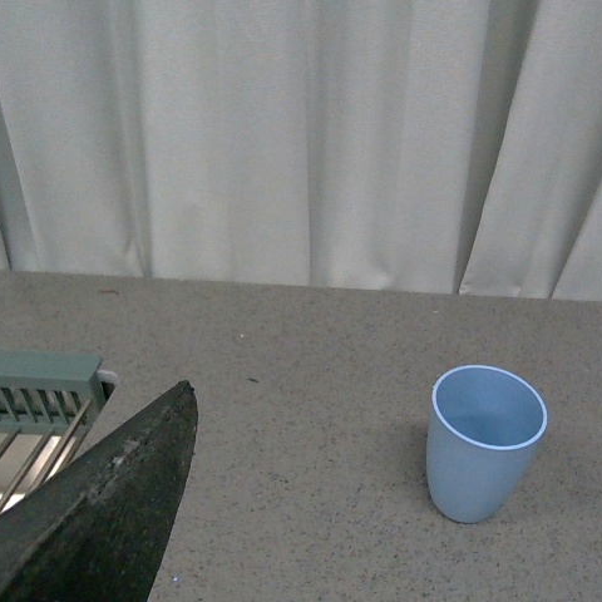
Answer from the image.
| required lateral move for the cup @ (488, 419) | Right. |
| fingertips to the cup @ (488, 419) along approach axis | 0.22 meters. |
